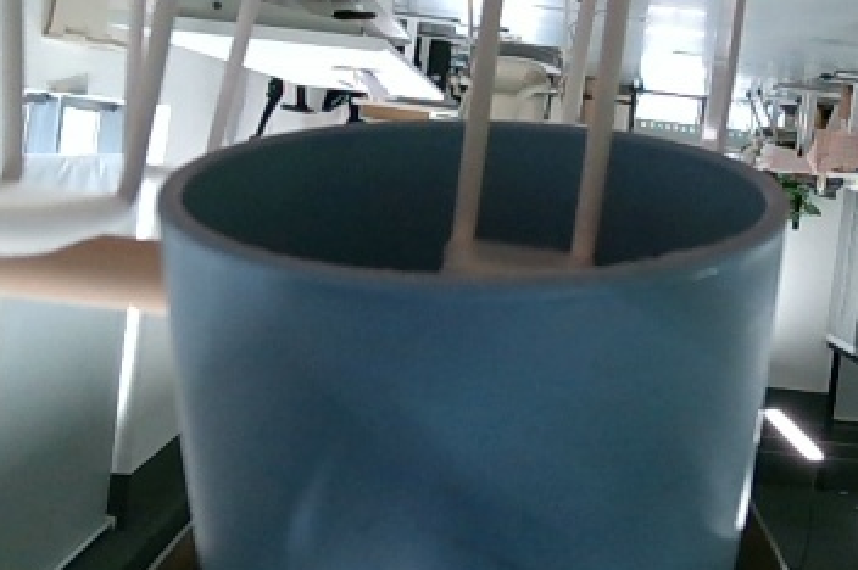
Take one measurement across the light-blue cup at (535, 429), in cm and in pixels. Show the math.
Physical size ≈ 6.4 cm
Opposite edges: (184, 429), (756, 429)
Size in the image = 756 - 184 = 572 px
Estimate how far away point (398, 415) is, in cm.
8.9
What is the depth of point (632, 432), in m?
0.093
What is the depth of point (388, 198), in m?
0.140
